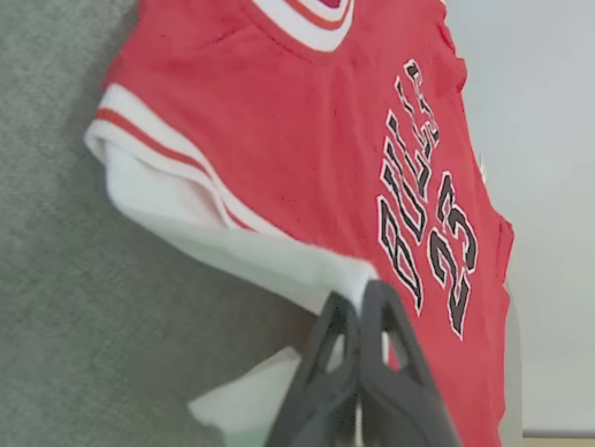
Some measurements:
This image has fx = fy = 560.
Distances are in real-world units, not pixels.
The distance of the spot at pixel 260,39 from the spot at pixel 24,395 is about 142 mm.
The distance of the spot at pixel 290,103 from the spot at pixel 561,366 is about 1049 mm.
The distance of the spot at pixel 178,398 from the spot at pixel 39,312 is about 53 mm.
